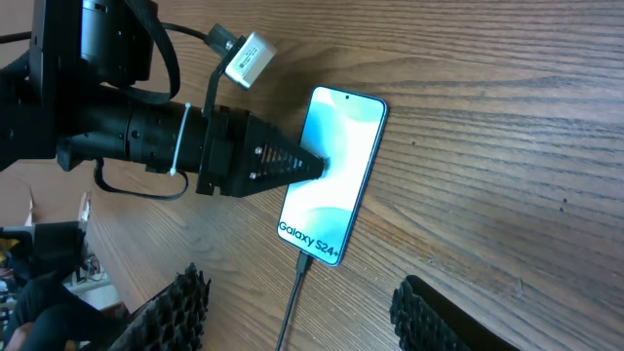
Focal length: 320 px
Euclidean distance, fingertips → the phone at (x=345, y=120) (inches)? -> 8 inches
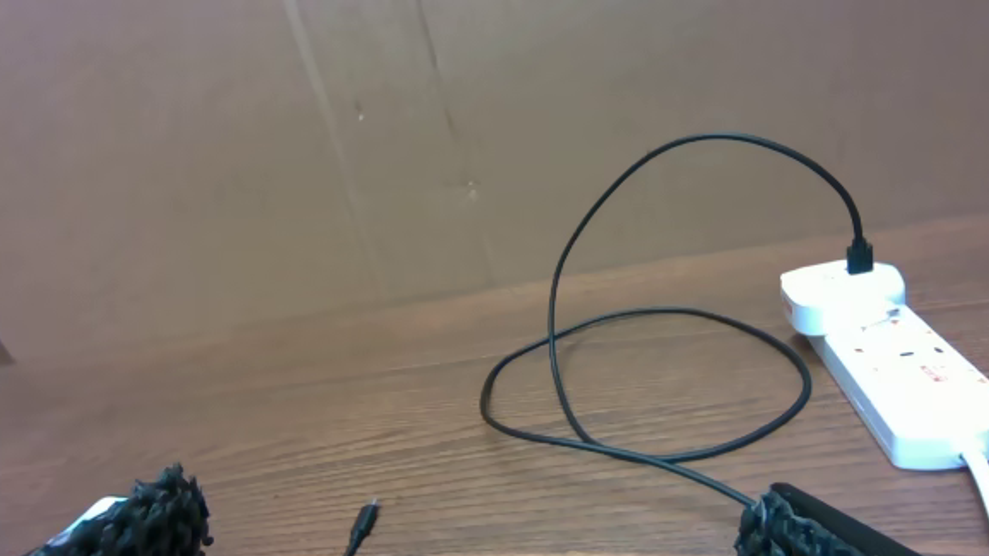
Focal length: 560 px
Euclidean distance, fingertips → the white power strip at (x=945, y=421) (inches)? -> 12 inches
